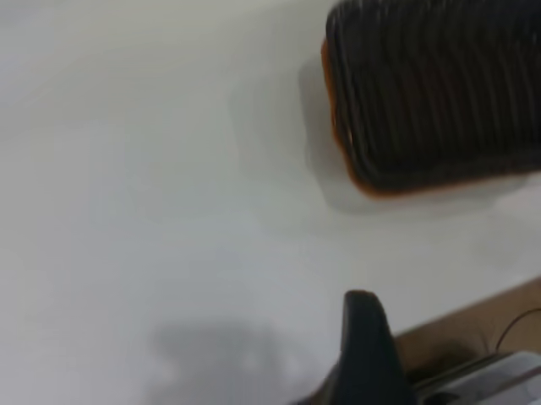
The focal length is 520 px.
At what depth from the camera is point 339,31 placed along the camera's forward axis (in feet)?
1.652

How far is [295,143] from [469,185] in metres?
0.217

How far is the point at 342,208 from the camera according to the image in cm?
61.1

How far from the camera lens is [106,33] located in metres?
0.636

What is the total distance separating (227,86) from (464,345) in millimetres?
410

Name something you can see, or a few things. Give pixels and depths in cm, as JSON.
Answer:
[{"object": "stacked black basket", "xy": [439, 84], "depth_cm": 54.7}]

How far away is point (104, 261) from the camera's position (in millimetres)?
577

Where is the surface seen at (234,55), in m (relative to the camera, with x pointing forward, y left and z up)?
(0.643, 0.052, 0.191)

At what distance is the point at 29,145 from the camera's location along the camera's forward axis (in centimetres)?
59.9

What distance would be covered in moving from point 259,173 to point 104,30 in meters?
0.259

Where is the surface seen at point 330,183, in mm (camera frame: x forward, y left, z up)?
(617, -64, 30)

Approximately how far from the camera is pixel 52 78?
24.34 inches

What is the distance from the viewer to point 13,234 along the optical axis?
576mm

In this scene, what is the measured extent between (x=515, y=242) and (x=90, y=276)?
0.490m

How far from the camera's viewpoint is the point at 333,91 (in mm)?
523
